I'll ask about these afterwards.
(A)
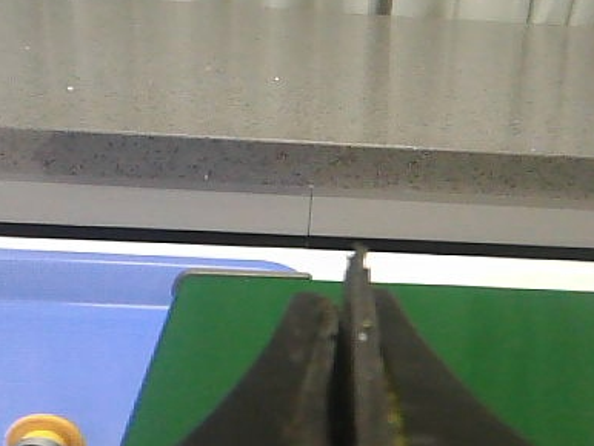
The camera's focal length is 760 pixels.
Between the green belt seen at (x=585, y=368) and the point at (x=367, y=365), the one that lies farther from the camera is the green belt seen at (x=585, y=368).
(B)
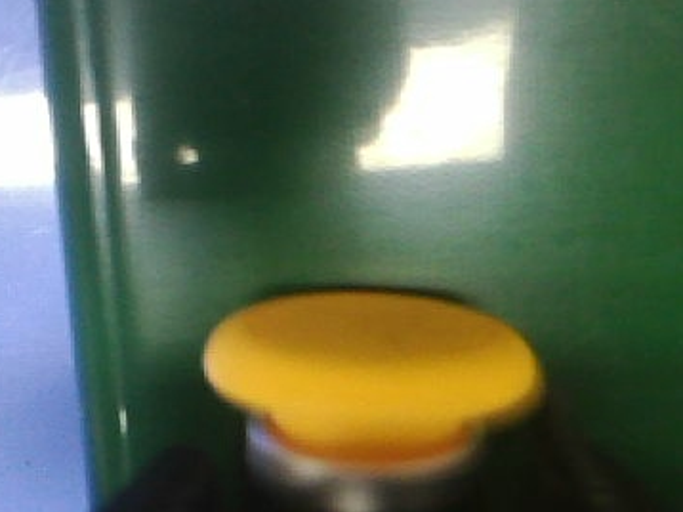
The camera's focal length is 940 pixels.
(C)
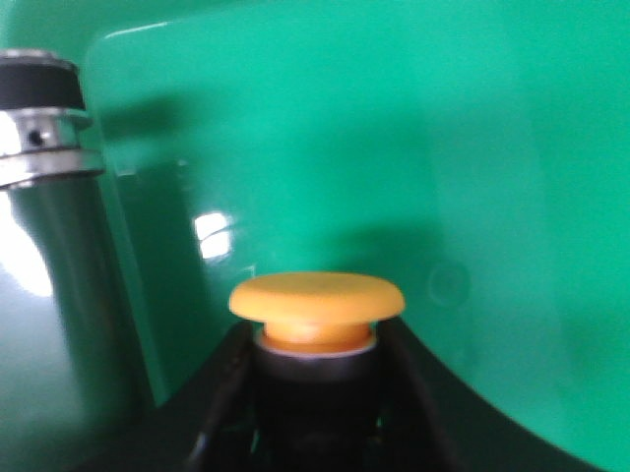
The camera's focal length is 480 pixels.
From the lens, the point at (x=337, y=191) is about 17.2 centimetres away.
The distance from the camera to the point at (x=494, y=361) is 17.7 centimetres.
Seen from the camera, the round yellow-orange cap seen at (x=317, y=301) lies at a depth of 9.2 centimetres.
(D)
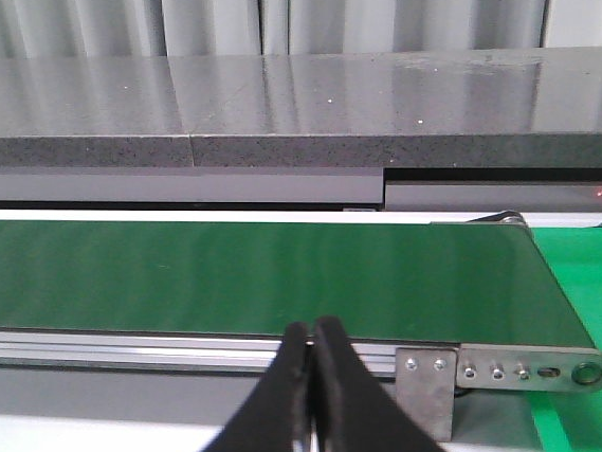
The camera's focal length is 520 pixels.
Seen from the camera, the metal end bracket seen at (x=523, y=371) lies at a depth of 27.9 centimetres.
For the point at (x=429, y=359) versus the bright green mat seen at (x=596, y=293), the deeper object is the bright green mat seen at (x=596, y=293).
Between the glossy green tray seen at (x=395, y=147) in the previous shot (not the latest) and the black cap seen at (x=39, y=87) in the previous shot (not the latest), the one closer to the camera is the black cap.
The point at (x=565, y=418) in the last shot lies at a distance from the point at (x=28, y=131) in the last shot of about 63.8 centimetres.
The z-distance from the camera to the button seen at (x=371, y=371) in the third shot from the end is 10.0 centimetres.
